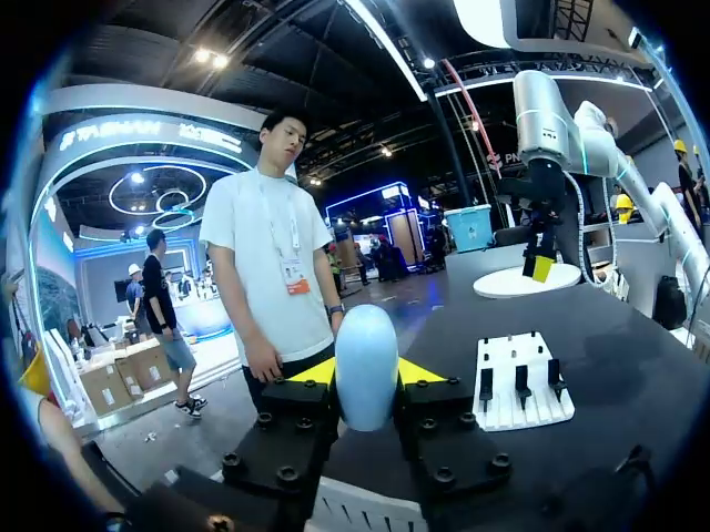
- nearest to cam (the spot at pixel 391,123|the spot at pixel 476,327): the spot at pixel 476,327
- nearest to cam (the spot at pixel 261,90|the spot at pixel 494,390): the spot at pixel 494,390
- nearest to cam (the spot at pixel 343,131|the spot at pixel 534,110): the spot at pixel 534,110
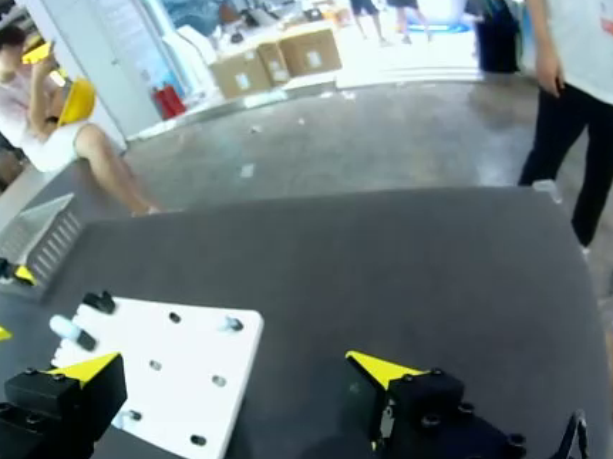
- nearest to cam (the spot at pixel 14,240|the spot at pixel 238,277): the spot at pixel 238,277
- nearest to cam (the spot at pixel 290,213|the spot at pixel 367,78): the spot at pixel 290,213
- nearest to cam (the spot at pixel 346,43|the spot at pixel 245,330): the spot at pixel 245,330
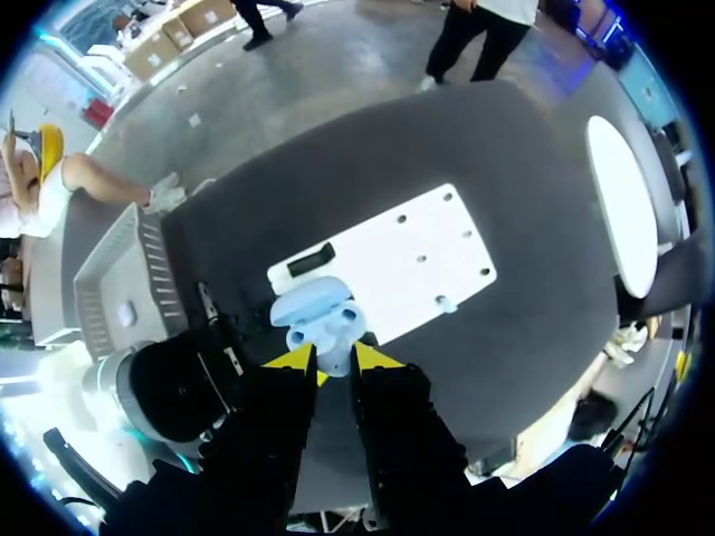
- nearest to cam (the spot at pixel 431,180|the spot at pixel 400,383): the spot at pixel 400,383
- nearest to cam (the spot at pixel 187,114|the spot at pixel 358,127): the spot at pixel 358,127
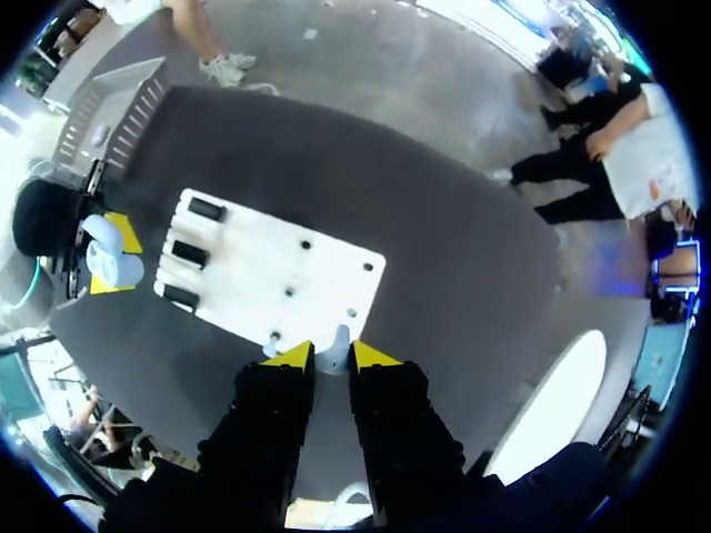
- nearest to cam (the spot at pixel 177,197|the spot at pixel 464,131): the spot at pixel 177,197
- nearest to cam (the spot at pixel 276,88|the spot at pixel 156,342): the spot at pixel 156,342
